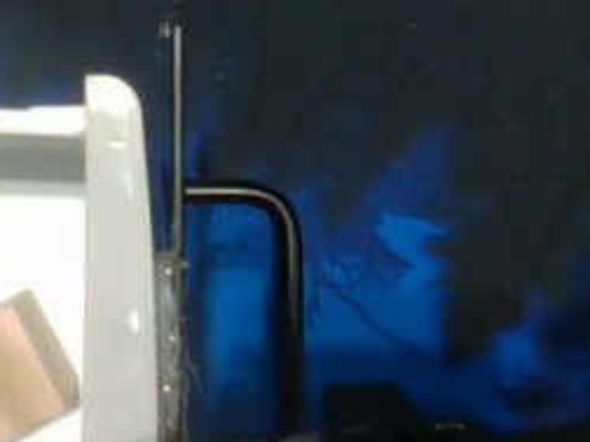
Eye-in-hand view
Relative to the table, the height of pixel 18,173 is 104 mm.
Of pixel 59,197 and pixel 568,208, pixel 59,197 is higher.
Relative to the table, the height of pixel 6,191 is 102 mm.
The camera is 394 mm above the table.
